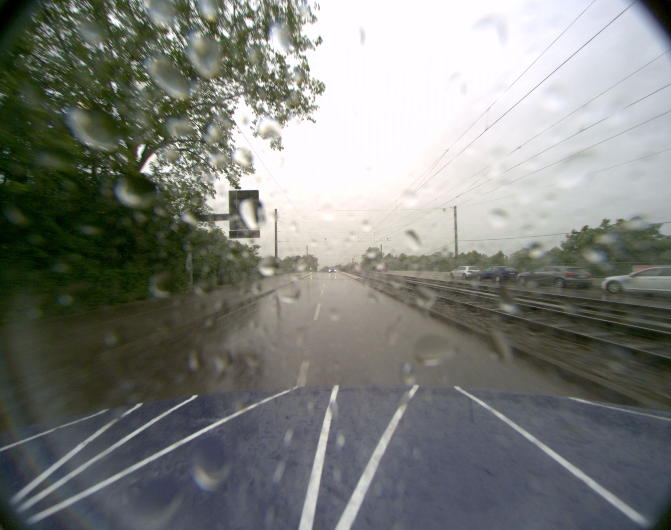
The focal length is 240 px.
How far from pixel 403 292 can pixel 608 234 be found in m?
23.1

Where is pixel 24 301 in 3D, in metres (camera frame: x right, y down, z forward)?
(-8.29, 0.90, 6.25)

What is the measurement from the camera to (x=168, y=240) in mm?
12035

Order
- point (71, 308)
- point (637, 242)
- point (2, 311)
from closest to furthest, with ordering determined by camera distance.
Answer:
point (2, 311)
point (71, 308)
point (637, 242)

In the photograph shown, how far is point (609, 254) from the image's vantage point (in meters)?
22.6

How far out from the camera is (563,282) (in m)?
15.2

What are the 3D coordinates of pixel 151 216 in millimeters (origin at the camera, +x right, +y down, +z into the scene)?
(-8995, -2468, 11405)

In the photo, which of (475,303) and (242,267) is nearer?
(475,303)

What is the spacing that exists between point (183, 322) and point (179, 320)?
0.84 ft

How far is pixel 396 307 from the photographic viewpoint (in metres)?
9.02

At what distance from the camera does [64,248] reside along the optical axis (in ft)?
25.1

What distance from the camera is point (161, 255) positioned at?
1052cm

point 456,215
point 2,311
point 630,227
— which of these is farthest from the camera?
point 456,215

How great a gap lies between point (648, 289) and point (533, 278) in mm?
6299

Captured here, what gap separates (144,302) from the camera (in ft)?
32.9

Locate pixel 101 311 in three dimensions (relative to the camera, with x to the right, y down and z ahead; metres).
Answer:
(-8.28, 1.54, 8.28)

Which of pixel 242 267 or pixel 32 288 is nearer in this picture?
pixel 32 288

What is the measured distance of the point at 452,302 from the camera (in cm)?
985

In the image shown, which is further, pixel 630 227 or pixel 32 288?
pixel 630 227

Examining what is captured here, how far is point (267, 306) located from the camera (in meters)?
10.4

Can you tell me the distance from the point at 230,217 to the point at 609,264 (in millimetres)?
32080

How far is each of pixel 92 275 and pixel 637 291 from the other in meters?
22.8

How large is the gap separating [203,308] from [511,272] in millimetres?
23283
